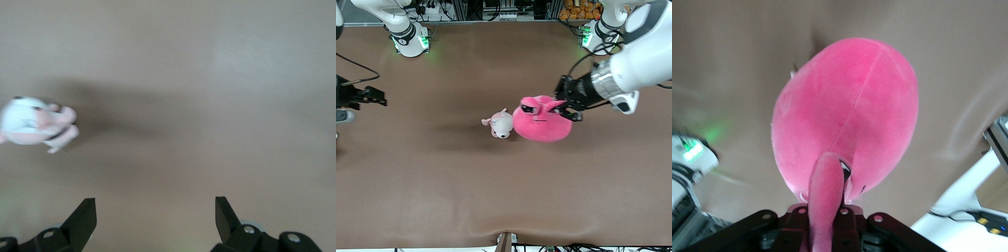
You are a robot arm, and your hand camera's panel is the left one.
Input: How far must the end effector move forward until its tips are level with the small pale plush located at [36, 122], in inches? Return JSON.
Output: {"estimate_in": 11.9}
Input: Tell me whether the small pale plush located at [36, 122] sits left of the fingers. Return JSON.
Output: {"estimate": true}
